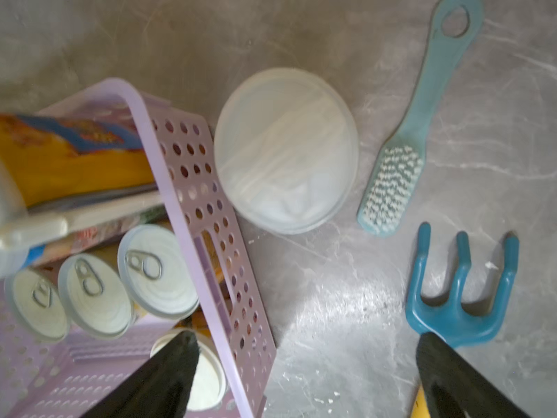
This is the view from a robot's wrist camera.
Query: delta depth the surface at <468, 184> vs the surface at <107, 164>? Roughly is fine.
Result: 0.03 meters
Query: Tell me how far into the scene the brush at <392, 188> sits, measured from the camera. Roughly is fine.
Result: 0.18 meters
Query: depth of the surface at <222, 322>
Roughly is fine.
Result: 0.17 meters
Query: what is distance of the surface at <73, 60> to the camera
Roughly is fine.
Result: 0.26 meters
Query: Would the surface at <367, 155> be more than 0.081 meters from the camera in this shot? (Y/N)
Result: Y
